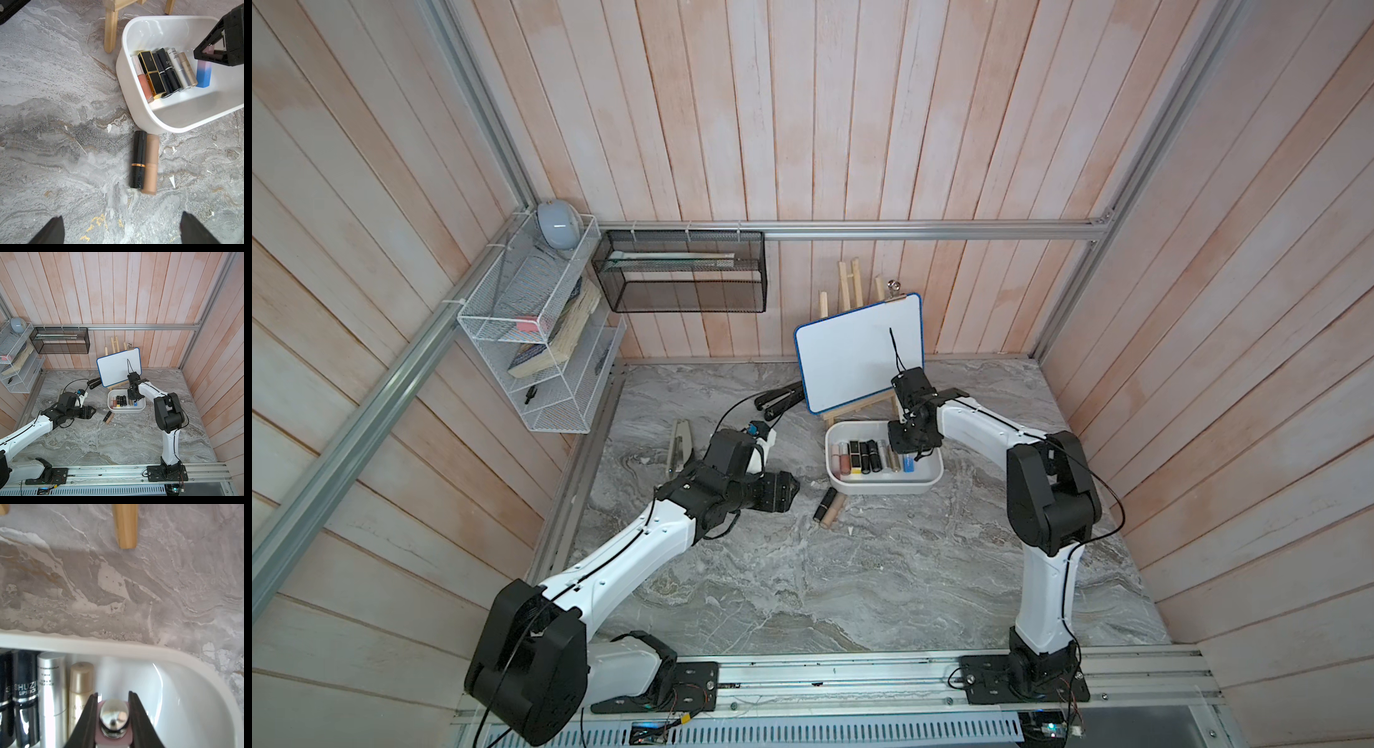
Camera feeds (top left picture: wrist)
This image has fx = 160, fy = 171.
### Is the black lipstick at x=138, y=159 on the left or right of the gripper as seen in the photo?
Right.

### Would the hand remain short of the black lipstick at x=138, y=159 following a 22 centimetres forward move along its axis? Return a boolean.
False

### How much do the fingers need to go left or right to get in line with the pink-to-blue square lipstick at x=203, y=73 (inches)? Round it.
Right: 6 inches.

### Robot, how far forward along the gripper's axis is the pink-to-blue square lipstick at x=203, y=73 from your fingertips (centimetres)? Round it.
24 centimetres.

